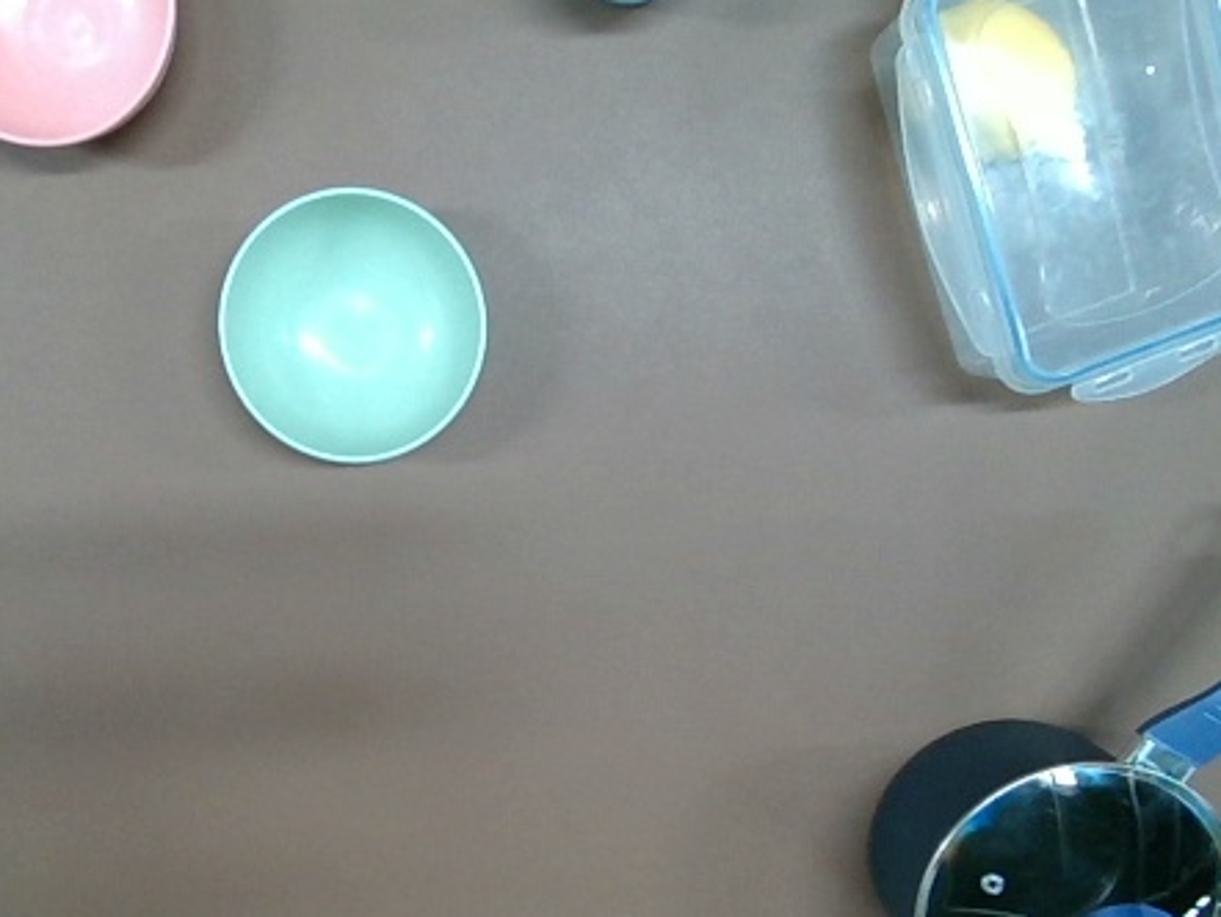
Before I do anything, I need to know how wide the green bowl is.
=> Approximately 136mm
